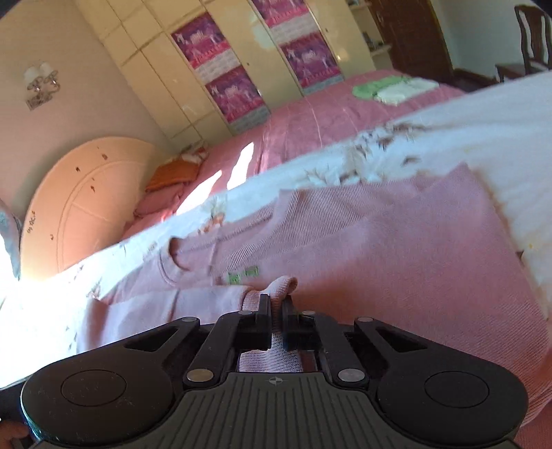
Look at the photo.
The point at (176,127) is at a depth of 2.21 metres.
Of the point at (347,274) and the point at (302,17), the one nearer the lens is the point at (347,274).
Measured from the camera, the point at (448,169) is 0.19 metres away.
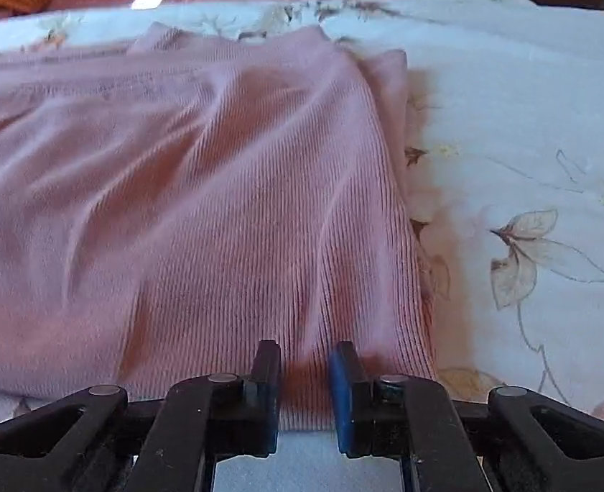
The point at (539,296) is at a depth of 0.19 metres.
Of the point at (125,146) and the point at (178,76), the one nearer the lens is the point at (125,146).
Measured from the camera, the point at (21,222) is 0.22 metres away.
